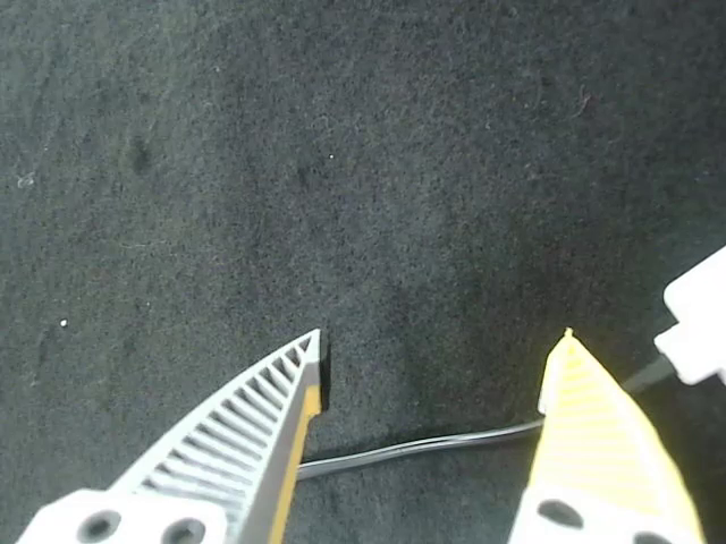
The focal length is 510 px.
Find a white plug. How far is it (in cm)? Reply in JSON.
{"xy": [694, 345], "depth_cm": 11.3}
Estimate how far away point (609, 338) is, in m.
0.130
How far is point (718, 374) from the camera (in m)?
0.123
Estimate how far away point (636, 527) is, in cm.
6.9
